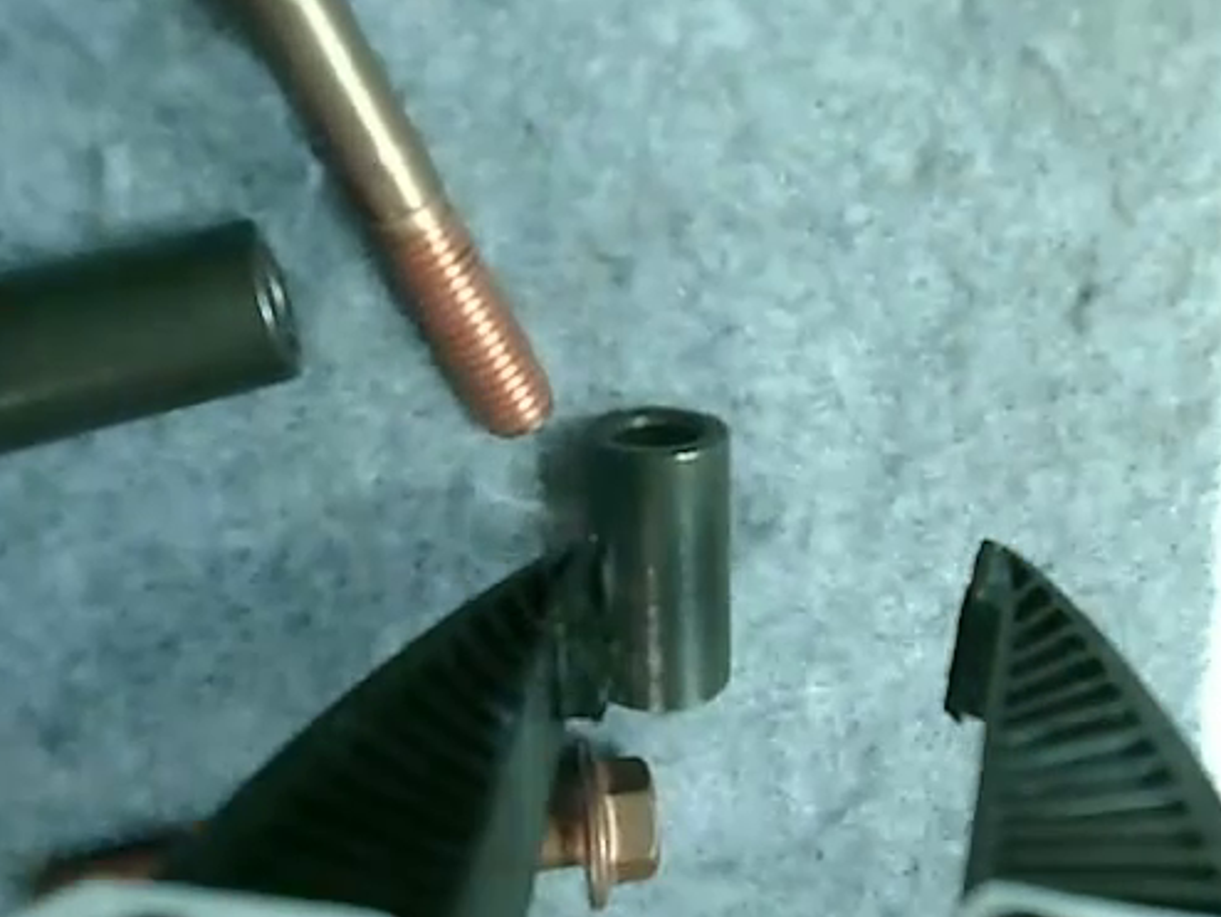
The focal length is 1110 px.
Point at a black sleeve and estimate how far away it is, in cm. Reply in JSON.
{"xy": [663, 559], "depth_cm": 13.2}
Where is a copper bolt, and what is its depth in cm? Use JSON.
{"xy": [334, 70], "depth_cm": 11.2}
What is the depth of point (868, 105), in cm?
14.1
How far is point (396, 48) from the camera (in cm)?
12.3
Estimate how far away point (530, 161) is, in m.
0.130
